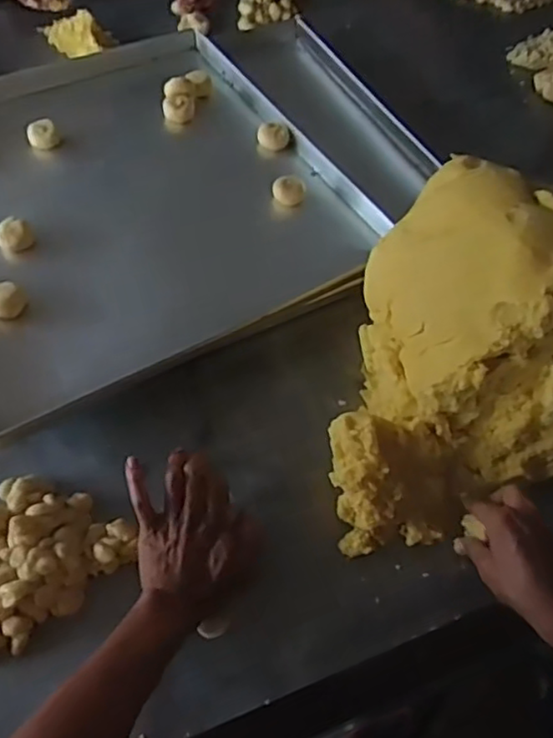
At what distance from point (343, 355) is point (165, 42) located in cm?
60.4

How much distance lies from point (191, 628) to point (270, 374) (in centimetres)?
26.3

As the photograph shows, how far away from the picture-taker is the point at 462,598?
0.58m

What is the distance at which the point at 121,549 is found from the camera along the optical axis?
0.58 meters

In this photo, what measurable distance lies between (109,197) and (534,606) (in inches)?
26.04

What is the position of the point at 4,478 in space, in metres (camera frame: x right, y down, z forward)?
(-0.258, 0.106, 0.640)

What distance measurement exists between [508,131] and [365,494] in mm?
727

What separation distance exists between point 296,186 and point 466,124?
45.1cm

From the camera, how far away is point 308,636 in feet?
1.85

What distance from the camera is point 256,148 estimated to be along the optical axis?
87.8 centimetres

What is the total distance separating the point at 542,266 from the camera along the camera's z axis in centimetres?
52.4

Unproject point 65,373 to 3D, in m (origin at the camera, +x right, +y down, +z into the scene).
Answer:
(-0.205, 0.005, 0.656)

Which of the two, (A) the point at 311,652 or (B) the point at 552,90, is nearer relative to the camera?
(A) the point at 311,652

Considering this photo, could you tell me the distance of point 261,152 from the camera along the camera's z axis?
87.3cm

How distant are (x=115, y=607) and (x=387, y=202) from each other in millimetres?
684

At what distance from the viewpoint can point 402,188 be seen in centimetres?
93.8

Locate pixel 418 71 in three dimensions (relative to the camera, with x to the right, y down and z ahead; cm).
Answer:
(24.8, -51.2, 114.5)

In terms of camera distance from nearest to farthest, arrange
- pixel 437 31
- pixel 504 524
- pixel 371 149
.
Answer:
pixel 504 524
pixel 371 149
pixel 437 31

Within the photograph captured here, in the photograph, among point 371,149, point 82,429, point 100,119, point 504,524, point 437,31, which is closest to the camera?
point 504,524

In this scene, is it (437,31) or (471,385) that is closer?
(471,385)

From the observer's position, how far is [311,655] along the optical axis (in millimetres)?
558

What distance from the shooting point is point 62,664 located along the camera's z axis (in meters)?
0.56
